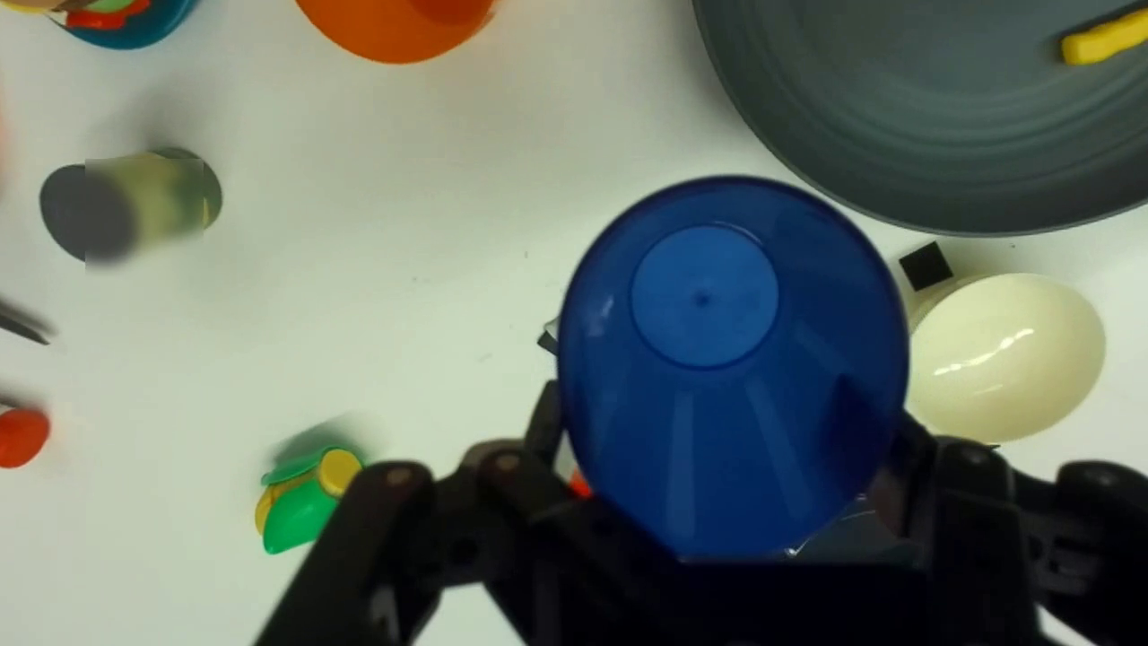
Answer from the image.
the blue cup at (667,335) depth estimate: 16.4 cm
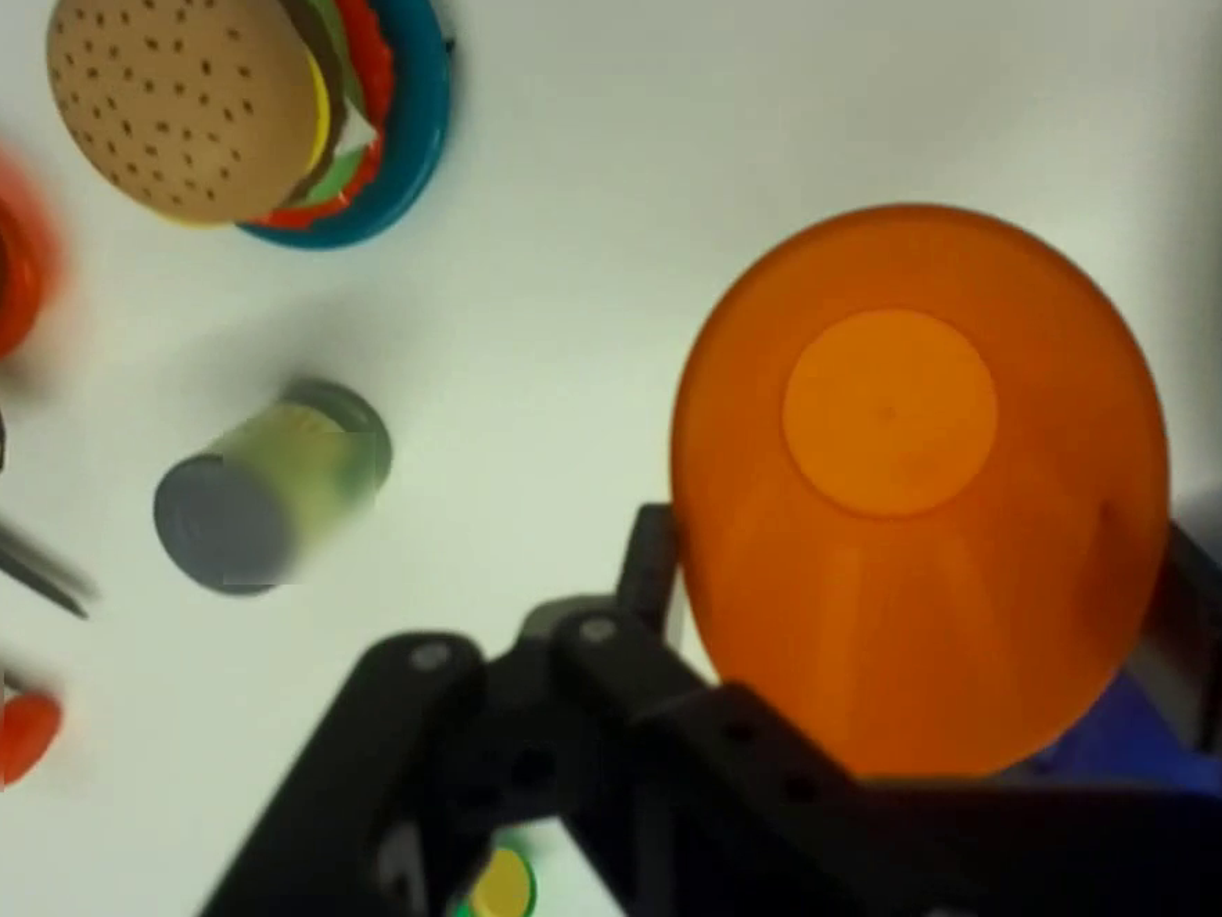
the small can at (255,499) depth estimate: 28.2 cm
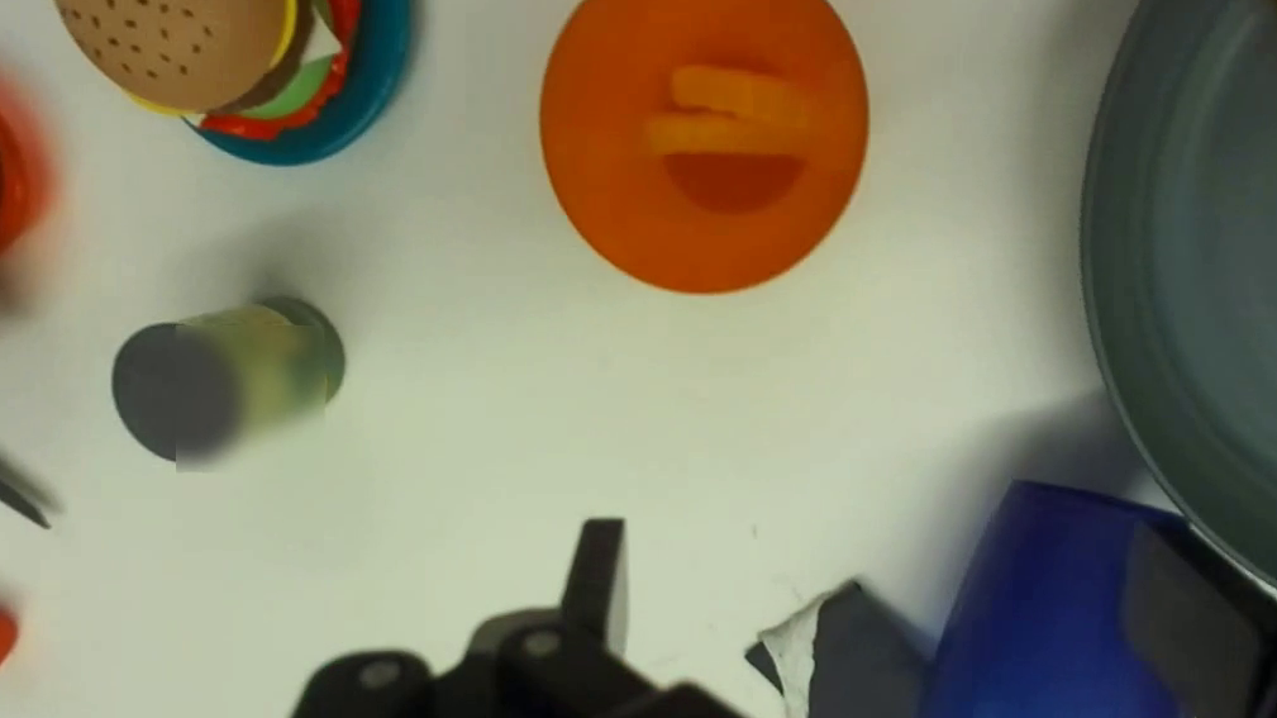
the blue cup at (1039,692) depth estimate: 26.2 cm
